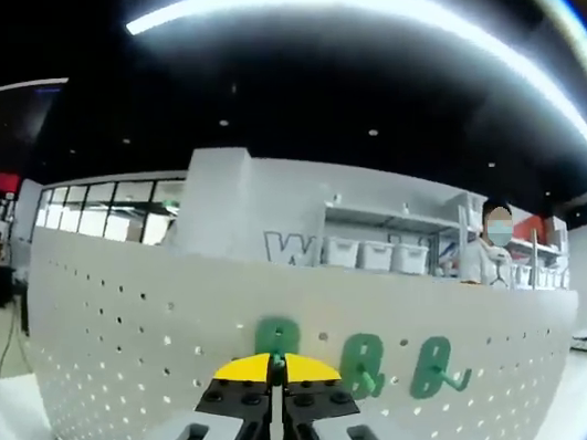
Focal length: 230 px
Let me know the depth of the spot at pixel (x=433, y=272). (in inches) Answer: 91.2 inches
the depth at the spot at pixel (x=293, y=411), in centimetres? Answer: 5.6 centimetres
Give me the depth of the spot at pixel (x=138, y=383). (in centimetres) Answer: 12.0 centimetres
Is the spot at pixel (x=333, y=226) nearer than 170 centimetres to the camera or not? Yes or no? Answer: no
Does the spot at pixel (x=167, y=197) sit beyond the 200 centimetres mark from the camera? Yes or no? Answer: yes
